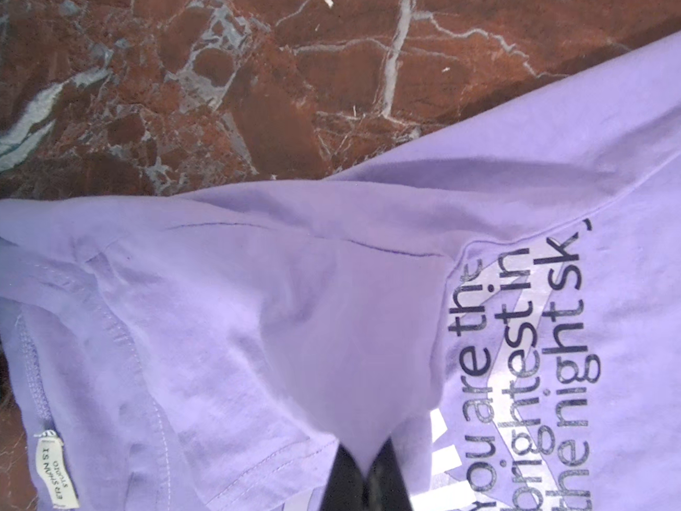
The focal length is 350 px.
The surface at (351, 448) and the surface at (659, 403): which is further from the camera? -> The surface at (659, 403), I'd say.
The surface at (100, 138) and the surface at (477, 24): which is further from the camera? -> The surface at (100, 138), I'd say.
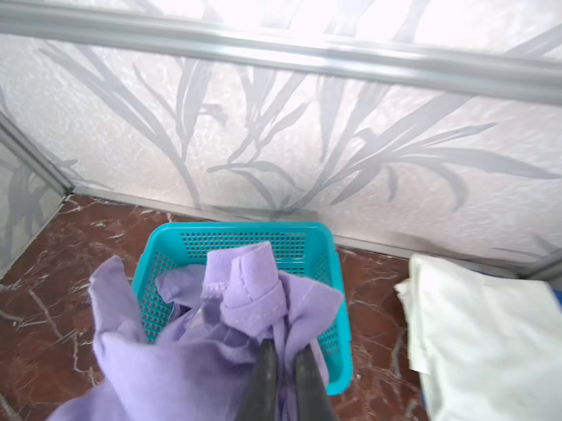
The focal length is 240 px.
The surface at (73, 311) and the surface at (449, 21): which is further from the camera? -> The surface at (73, 311), I'd say.
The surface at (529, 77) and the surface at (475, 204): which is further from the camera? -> The surface at (475, 204), I'd say.
